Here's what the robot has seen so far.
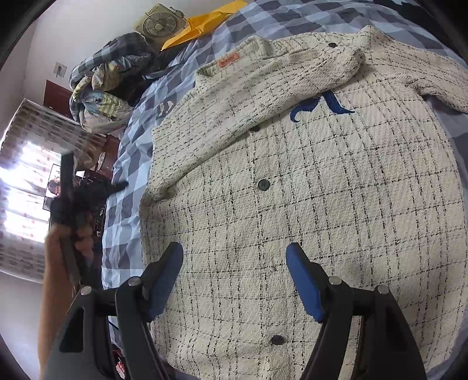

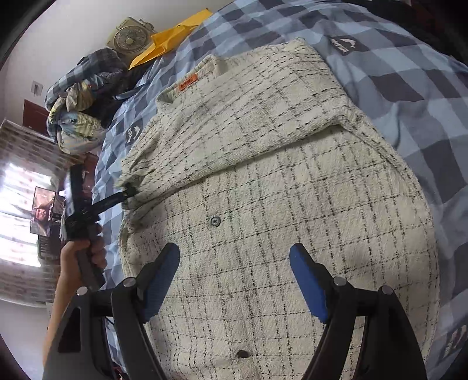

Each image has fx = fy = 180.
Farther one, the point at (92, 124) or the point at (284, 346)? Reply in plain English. That would be the point at (92, 124).
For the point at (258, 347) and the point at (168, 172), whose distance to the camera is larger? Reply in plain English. Looks like the point at (168, 172).
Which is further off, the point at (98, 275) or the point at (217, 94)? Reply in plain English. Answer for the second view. It would be the point at (217, 94).
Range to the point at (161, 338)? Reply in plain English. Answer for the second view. 245 mm.
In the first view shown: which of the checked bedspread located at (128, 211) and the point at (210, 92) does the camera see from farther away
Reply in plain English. the checked bedspread located at (128, 211)
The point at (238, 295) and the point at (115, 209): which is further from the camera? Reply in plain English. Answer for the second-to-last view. The point at (115, 209) is the more distant one.
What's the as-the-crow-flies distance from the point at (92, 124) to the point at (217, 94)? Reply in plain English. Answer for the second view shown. About 1345 mm apart.
